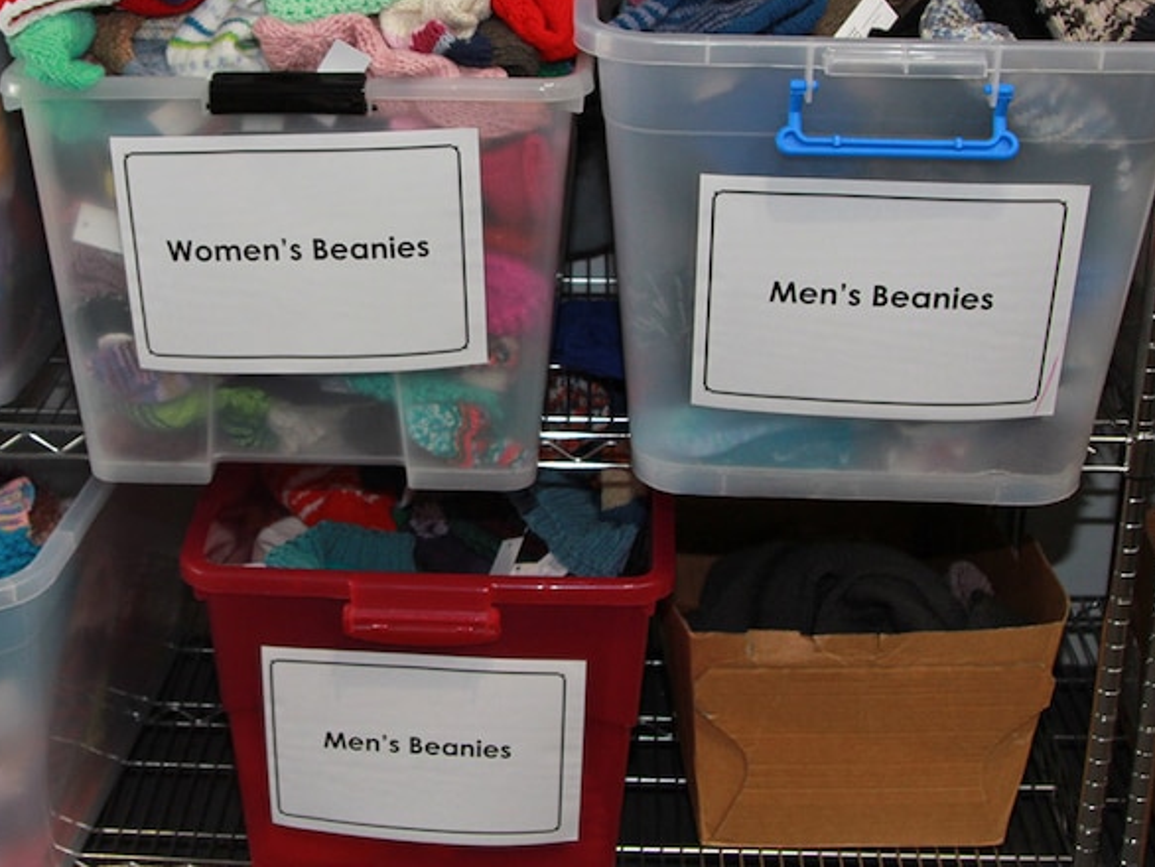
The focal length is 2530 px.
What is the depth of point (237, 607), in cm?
209.8
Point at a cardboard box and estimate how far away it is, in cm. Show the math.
Location: (864, 720)
Endpoints: (682, 751), (1049, 688)
Size in the image = √((1049 − 682)² + (751 − 688)²) = 372 px
Real size ≈ 31.4 cm
Distance = focal length × real size / size in the image = 2530 × 31.4 / 372 = 213.6 cm
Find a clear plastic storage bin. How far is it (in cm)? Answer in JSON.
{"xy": [872, 231], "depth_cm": 184.9}
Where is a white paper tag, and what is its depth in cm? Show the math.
Location: (882, 298)
Endpoints: (696, 298), (1071, 294)
Size in the image = √((1071 − 696)² + (298 − 294)²) = 375 px
Real size ≈ 27.7 cm
Distance = focal length × real size / size in the image = 2530 × 27.7 / 375 = 186.9 cm
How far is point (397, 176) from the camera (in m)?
1.894
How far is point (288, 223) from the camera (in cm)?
192.1
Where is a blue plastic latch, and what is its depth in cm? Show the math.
Location: (895, 146)
Endpoints: (777, 133), (1016, 138)
Size in the image = √((1016 − 777)² + (138 − 133)²) = 239 px
Real size ≈ 17.1 cm
Distance = focal length × real size / size in the image = 2530 × 17.1 / 239 = 181.0 cm
